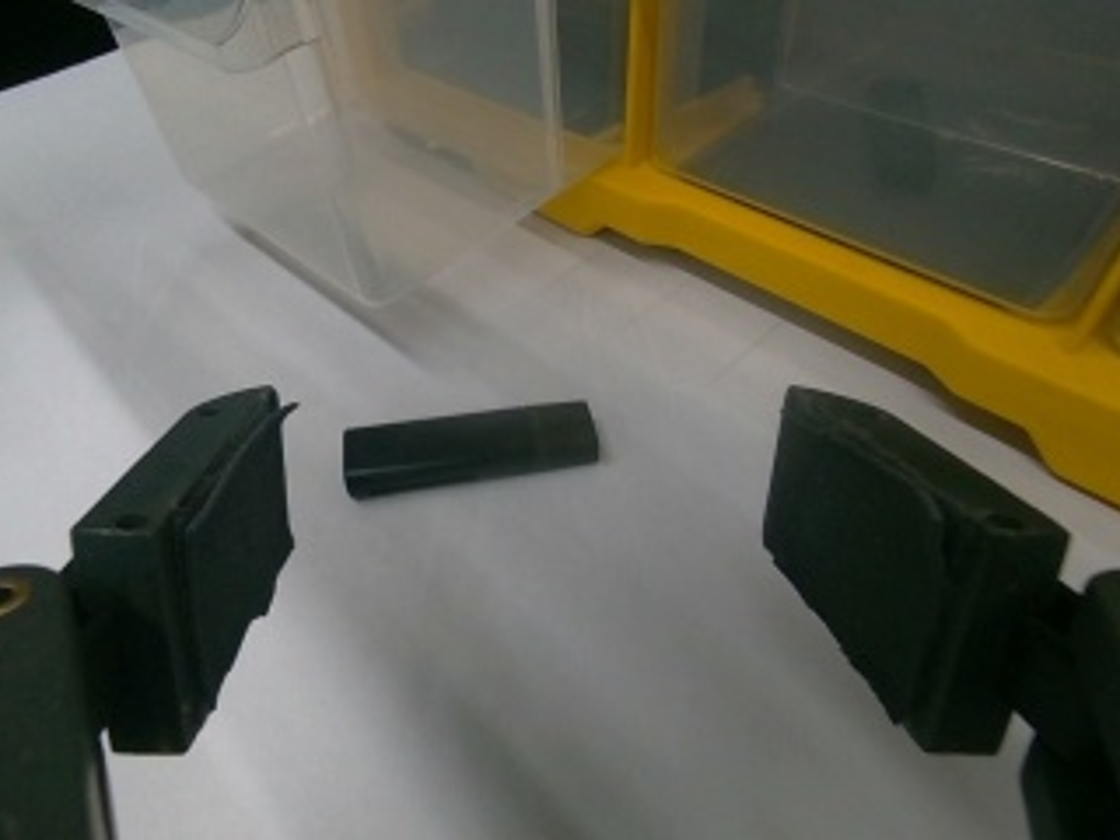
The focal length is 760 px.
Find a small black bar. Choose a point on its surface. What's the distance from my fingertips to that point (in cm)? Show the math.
Where the fingertips would meet: at (527, 464), depth ≈ 11.2 cm
Small black bar: at (512, 442), depth ≈ 18.1 cm
Forward = object depth - fingertip depth = 18.1 - 11.2 = 6.9 cm
Right of the fingertips ≈ 0.2 cm
Down from the fingertips ≈ -0.1 cm
Distance = √(forward² + right² + down²) = √(6.9² + 0.2² + (-0.1)²) = 6.9 cm
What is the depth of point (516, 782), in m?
0.136
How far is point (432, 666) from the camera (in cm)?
15.3
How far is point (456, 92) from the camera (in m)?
0.175
